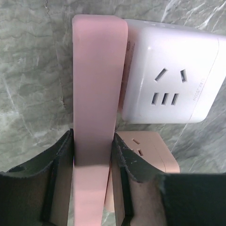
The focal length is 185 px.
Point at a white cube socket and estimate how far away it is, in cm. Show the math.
Pixel: (177, 75)
Opposite edges: (124, 71), (224, 78)
Apparent size = sqrt((224 - 124)^2 + (78 - 71)^2) = 100 px
True size ≈ 6.2 cm
Distance from the camera = focal length * true size / apparent size = 185 * 6.2 / 100 = 11.5 cm
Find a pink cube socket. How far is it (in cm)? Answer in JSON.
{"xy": [149, 150], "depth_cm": 15.8}
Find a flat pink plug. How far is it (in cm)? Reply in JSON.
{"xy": [95, 90], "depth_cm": 10.8}
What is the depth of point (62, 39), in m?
0.125
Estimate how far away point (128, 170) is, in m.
0.075
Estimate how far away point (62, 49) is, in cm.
12.9
